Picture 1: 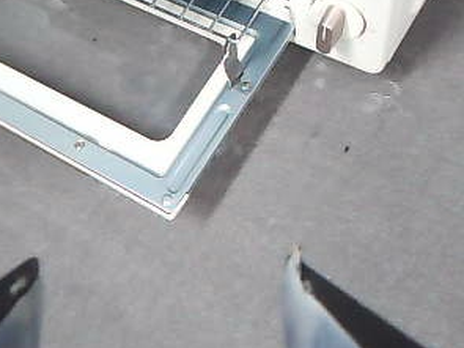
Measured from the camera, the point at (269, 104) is 52.1 centimetres away.
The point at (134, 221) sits 49.6 centimetres from the camera.
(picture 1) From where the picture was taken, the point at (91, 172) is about 48.8 centimetres away.
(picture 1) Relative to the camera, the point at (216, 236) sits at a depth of 48.5 centimetres.
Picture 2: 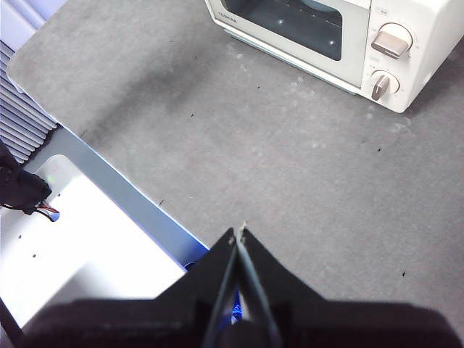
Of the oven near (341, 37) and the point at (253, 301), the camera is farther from the oven near (341, 37).
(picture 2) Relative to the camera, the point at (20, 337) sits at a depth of 34.1 centimetres.
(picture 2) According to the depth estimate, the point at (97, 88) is 64.2 centimetres from the camera.
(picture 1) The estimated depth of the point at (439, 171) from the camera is 48.7 centimetres.
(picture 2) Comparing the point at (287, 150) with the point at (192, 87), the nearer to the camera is the point at (287, 150).
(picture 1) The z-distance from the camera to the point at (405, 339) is 10.4 centimetres.
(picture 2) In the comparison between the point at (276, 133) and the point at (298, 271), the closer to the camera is the point at (298, 271).
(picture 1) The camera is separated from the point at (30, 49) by 56.4 centimetres.
